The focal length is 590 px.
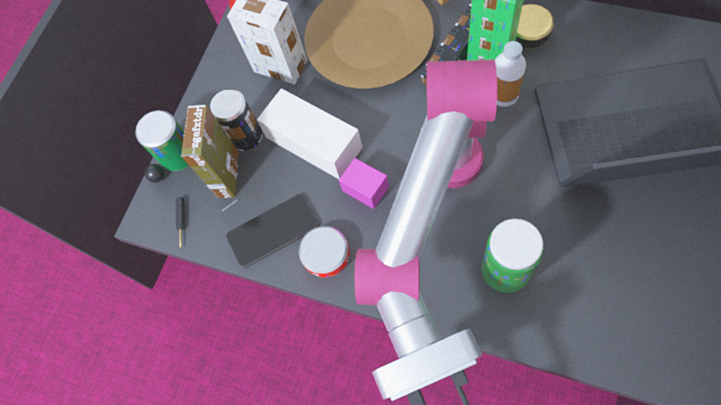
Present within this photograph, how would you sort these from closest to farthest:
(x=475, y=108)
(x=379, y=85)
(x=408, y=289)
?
1. (x=475, y=108)
2. (x=408, y=289)
3. (x=379, y=85)

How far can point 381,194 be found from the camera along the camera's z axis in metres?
1.07

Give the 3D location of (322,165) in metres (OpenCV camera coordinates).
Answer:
(-0.070, -0.069, 1.092)

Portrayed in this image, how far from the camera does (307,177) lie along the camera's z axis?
3.655 ft

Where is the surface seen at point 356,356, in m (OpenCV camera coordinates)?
(-0.012, 0.422, 1.630)

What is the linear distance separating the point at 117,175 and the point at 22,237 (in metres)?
0.65

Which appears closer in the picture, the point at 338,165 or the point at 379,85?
the point at 338,165

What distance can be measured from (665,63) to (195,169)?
2.899ft

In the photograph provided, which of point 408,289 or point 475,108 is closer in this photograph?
point 475,108

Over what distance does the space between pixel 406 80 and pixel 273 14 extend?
0.29 m

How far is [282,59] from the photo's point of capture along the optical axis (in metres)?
1.12

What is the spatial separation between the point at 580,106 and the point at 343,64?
462 millimetres

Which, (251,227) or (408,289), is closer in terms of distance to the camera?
(408,289)

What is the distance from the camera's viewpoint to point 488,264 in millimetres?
918

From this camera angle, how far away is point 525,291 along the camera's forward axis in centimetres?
98.8

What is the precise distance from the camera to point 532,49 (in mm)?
1163

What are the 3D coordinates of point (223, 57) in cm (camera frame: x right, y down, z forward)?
(-28.7, -30.4, 124.3)

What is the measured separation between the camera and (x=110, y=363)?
1.70m

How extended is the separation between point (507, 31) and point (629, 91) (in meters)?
0.27

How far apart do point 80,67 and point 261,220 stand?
555mm

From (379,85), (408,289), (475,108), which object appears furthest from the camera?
(379,85)

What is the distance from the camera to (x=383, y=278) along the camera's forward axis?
0.81 meters

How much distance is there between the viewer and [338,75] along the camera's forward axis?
1.18 m
